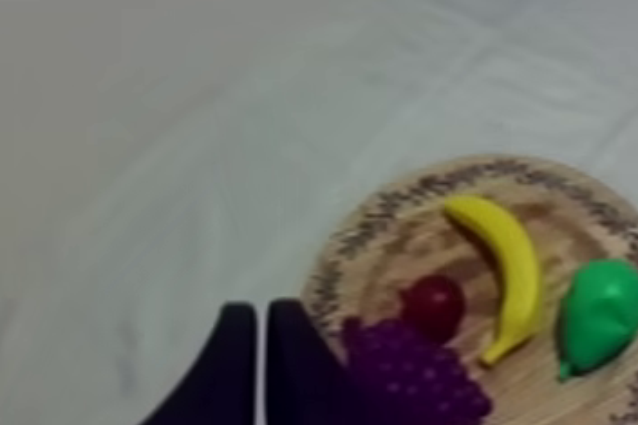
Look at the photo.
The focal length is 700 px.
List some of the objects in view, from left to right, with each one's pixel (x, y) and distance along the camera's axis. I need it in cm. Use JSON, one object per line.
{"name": "red fruit", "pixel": [434, 306], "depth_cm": 52.5}
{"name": "yellow banana", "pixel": [519, 319], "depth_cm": 50.9}

